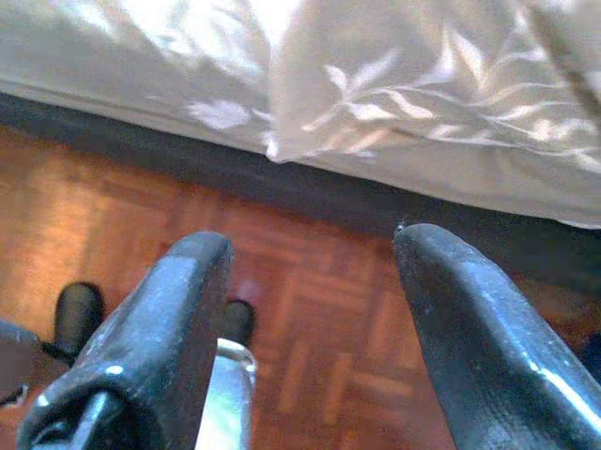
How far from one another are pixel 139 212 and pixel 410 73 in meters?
0.590

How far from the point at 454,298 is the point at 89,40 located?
1.091 feet

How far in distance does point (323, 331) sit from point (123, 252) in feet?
1.299

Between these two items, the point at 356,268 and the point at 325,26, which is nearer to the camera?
the point at 325,26

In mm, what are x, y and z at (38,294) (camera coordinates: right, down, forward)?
(-466, 136, 678)

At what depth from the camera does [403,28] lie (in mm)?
208

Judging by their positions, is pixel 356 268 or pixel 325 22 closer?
pixel 325 22

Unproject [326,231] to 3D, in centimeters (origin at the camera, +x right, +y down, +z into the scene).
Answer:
(5.4, 2.1, 71.3)

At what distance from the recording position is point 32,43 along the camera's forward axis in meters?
0.319

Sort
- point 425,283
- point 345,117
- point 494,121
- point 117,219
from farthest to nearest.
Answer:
point 117,219 → point 345,117 → point 494,121 → point 425,283

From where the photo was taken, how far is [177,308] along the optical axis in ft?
0.206

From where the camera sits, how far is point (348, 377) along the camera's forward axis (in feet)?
2.303

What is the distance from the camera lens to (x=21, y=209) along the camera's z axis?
2.263 feet

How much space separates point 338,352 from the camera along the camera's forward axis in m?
0.704

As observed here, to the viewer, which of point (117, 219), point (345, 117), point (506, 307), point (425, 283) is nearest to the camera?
point (506, 307)

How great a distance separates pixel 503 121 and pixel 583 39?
0.067m

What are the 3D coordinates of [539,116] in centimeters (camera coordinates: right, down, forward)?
(15.6, -6.7, 24.0)

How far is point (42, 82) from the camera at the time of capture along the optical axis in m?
0.389

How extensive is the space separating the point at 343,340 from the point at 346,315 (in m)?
0.048

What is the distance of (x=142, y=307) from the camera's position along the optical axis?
0.204 ft

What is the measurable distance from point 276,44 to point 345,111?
0.247 ft

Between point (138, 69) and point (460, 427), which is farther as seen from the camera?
point (138, 69)

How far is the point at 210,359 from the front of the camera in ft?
0.262
